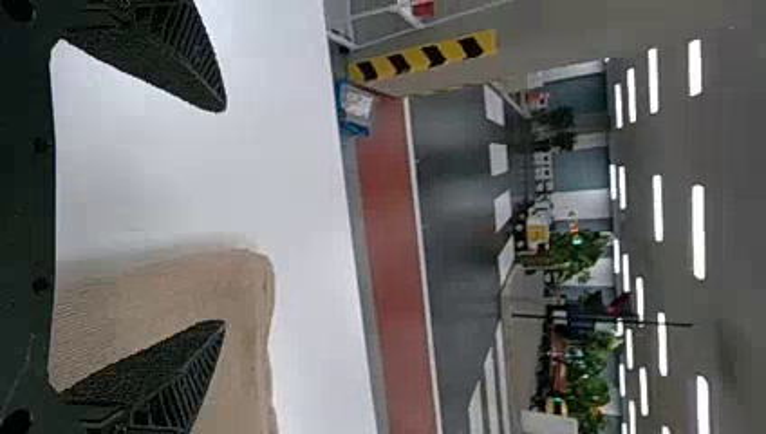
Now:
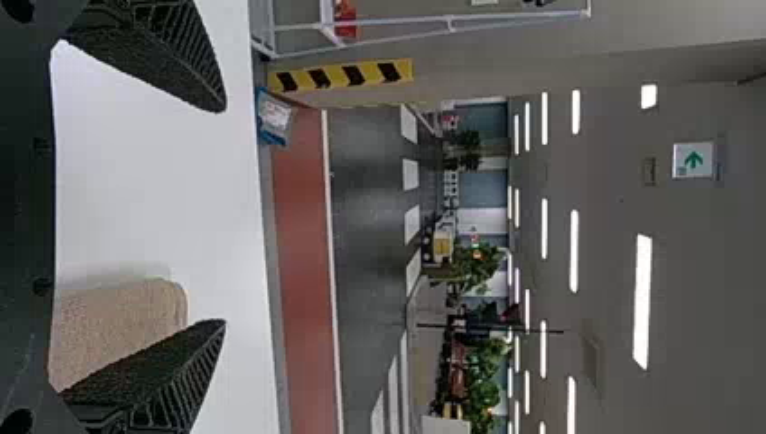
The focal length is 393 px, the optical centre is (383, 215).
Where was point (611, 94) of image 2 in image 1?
[745, 42]
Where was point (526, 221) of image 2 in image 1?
[634, 201]
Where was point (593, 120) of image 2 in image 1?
[717, 77]
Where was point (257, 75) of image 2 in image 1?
[337, 67]
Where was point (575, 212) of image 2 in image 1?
[698, 187]
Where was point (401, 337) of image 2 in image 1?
[496, 329]
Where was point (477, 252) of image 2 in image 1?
[577, 237]
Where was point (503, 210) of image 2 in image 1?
[604, 192]
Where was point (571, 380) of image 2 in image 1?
[701, 380]
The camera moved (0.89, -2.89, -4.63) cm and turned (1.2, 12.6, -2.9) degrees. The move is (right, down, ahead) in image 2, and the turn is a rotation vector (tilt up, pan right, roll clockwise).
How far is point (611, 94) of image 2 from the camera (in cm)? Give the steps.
In image 1: (745, 42)
Lens distortion: small
Without the rotation = (745, 42) rotated by (-1.2, -12.6, 2.9) degrees = (615, 91)
Parallax in x = 615 - 611 = 4 px, too small to triangulate
Depth ≈ 448.1 cm
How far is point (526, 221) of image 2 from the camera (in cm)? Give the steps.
In image 1: (634, 201)
Lens distortion: small
Without the rotation = (634, 201) rotated by (-1.2, -12.6, 2.9) degrees = (526, 220)
Parallax in y = 220 - 221 = -1 px, too small to triangulate
Depth ≈ 978.0 cm
